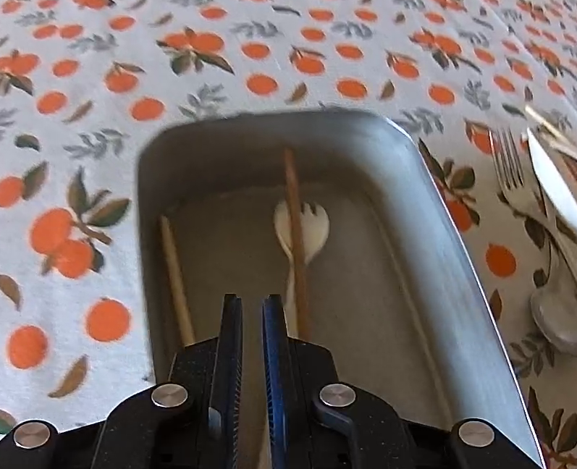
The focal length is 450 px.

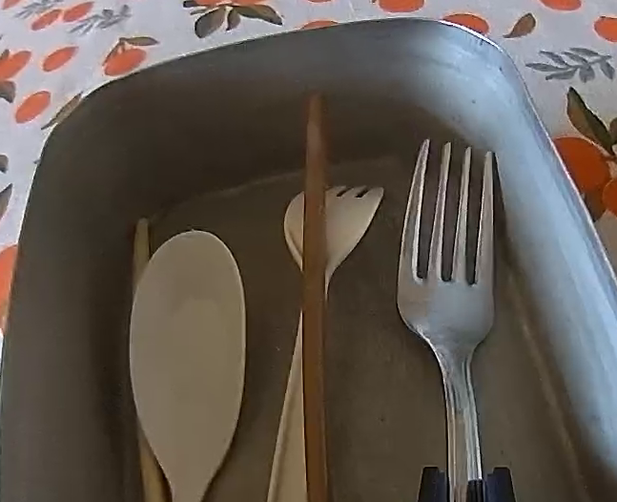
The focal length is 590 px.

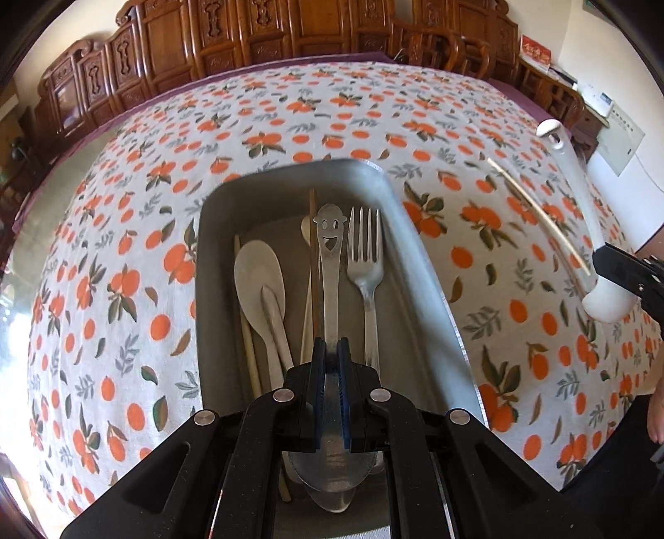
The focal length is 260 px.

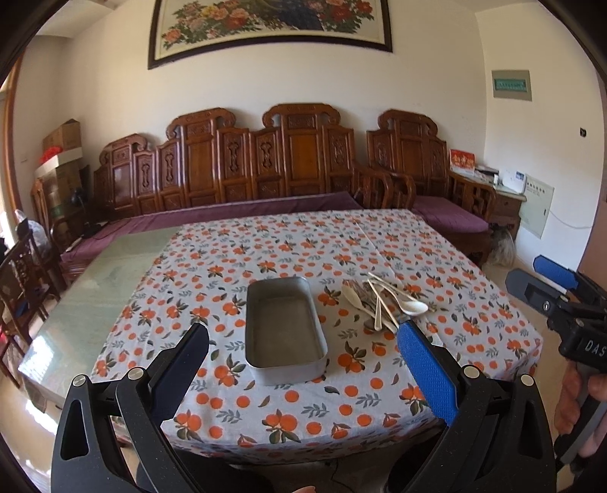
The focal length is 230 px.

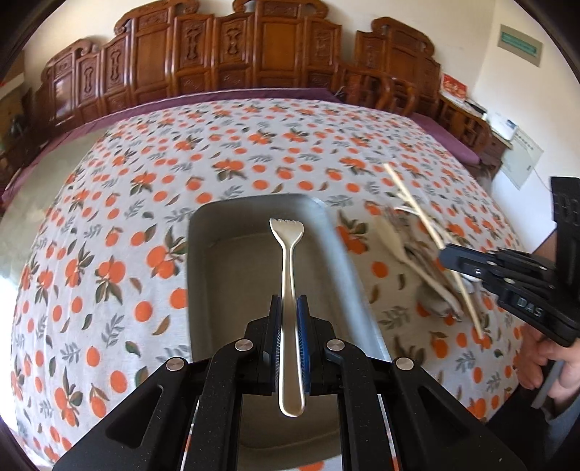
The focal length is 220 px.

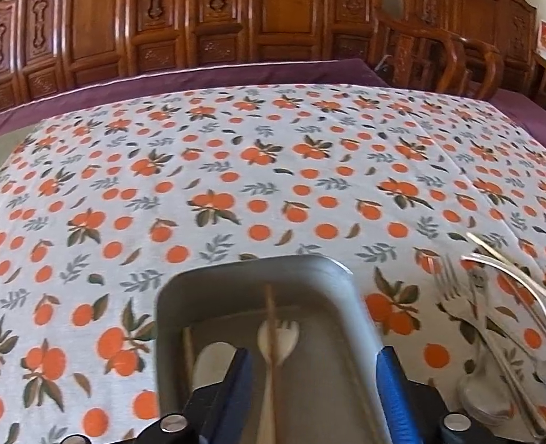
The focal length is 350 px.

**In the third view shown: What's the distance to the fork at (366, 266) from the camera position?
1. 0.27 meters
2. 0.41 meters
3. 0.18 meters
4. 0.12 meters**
3.

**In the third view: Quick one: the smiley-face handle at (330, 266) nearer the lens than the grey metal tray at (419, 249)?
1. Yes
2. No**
2.

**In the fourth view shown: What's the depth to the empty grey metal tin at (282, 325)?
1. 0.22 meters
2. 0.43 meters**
2.

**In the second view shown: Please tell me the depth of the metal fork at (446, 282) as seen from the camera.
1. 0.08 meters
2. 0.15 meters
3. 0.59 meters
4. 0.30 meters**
2.

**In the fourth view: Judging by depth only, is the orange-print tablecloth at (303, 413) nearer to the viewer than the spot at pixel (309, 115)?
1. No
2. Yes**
2.

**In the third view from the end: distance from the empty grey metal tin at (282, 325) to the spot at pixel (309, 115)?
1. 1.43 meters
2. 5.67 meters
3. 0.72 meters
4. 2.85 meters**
1.

